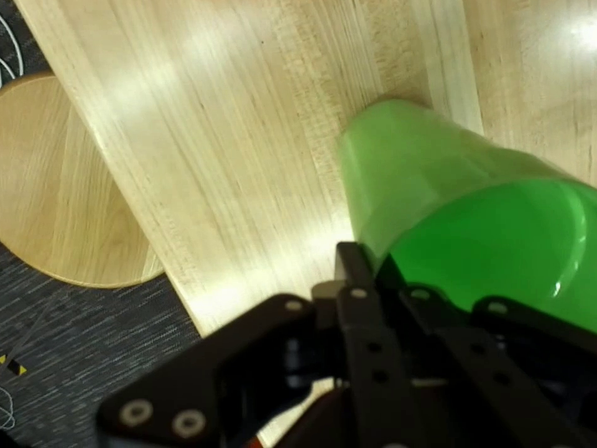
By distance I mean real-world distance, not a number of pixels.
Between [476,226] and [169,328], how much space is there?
5.035 ft

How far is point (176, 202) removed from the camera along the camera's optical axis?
1.023 feet

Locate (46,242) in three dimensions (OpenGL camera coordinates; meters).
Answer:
(-0.382, -0.029, -0.677)

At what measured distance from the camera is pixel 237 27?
0.261 metres

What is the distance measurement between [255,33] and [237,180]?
0.305 feet

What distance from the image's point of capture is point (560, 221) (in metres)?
0.188

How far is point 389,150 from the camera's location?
0.195m

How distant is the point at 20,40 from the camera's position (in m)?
1.163

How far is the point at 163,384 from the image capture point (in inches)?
3.50

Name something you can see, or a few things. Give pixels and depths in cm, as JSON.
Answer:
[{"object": "round stool", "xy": [58, 186], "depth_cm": 63.7}, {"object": "green cup", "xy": [412, 155], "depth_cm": 17.7}]

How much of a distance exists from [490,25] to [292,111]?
122 mm

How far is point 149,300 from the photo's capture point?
1544 millimetres

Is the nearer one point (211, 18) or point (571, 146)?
point (211, 18)

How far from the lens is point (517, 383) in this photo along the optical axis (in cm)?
8.7

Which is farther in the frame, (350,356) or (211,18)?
(211,18)

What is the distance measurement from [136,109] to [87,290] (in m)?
1.418

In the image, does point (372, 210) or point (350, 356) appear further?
point (372, 210)

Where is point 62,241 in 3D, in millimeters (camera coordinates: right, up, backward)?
(-356, -27, -676)
